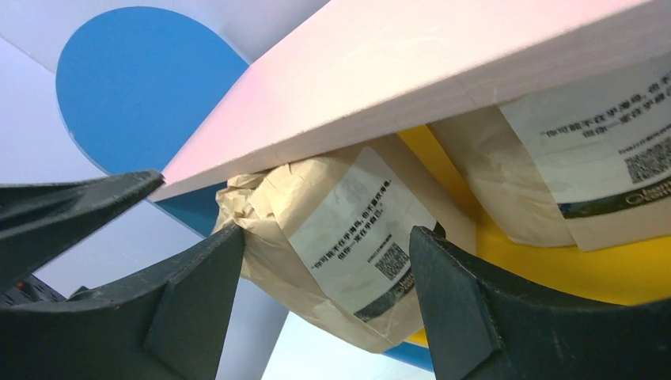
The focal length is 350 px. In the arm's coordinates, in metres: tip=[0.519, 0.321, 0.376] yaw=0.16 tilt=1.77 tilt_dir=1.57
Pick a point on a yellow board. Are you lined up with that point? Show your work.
Yellow board: at (618, 275)
Spot straight below the gripper: (325, 231)
Error right in the picture ≈ 0.088 m
Error up in the picture ≈ -0.014 m
Picture right, in the arm's axes = (cos(yaw), sin(yaw)) = (cos(0.16), sin(0.16)) = (0.987, 0.159)
Picture up, in the arm's axes = (-sin(yaw), cos(yaw)) = (-0.159, 0.987)
Move = error right × picture right + error up × picture up = 0.088 × (0.987, 0.159) + (-0.014) × (-0.159, 0.987) = (0.089, 0.000) m
Goal = tip + move = (0.519, 0.321) + (0.089, 0.000) = (0.608, 0.321) m
Length of the move = √(0.089² + 0.000²) = 0.089 m
Lined up (within 0.02 m)? 0.089 ≥ 0.02, so no
